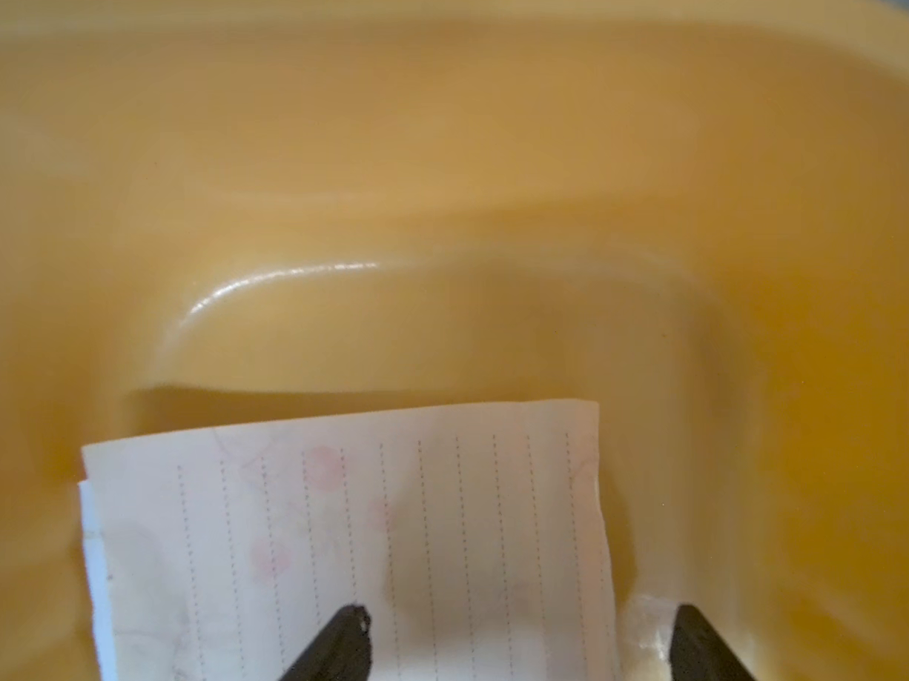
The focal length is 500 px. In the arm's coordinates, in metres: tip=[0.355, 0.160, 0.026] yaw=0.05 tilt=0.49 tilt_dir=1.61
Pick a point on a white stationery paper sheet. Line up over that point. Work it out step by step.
White stationery paper sheet: pixel (430, 514)
Spot straight below the gripper: (511, 606)
Gap right in the picture ≈ -0.017 m
Gap up in the picture ≈ 0.018 m
Picture right, in the arm's axes = (cos(yaw), sin(yaw)) = (cos(0.05), sin(0.05)) = (0.999, 0.050)
Picture up, in the arm's axes = (-sin(yaw), cos(yaw)) = (-0.050, 0.999)
Move = gap right × picture right + gap up × picture up = -0.017 × (0.999, 0.050) + 0.018 × (-0.050, 0.999) = (-0.018, 0.017) m
Target = tip + move = (0.355, 0.160) + (-0.018, 0.017) = (0.337, 0.177) m
Length of the move = √((-0.018)² + 0.017²) = 0.025 m
Lined up to begin with (within 0.02 m)? 0.025 ≥ 0.02, so no
